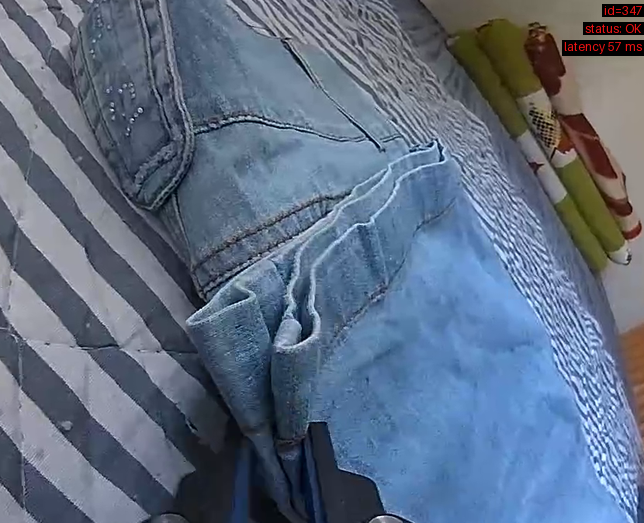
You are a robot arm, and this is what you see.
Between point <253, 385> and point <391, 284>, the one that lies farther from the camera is point <391, 284>.
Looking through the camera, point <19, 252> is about 12.8 cm away.
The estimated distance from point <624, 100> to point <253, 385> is 208.9 cm.
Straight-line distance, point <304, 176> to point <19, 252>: 11.6 cm.
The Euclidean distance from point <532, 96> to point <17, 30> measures 148.4 cm.
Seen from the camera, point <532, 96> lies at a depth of 134.2 cm.
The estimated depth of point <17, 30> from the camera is 16.6 cm.
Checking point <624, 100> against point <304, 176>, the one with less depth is point <304, 176>.
